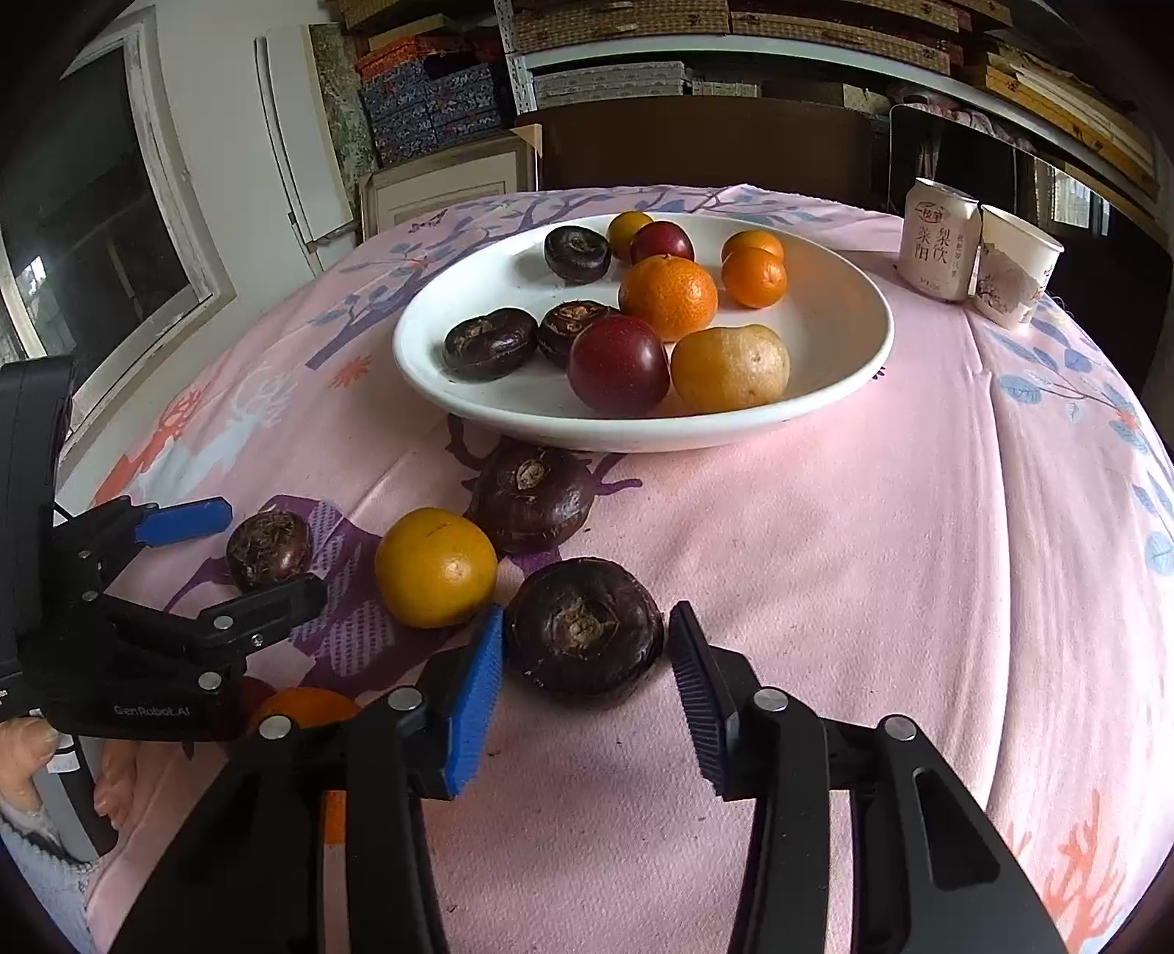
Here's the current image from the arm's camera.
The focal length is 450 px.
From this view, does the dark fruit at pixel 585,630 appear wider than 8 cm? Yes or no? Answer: no
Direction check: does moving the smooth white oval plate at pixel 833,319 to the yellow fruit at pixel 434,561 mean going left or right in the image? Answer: left
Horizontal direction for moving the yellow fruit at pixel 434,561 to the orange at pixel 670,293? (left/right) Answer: right
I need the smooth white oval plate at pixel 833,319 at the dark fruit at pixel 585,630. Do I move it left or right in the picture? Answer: left
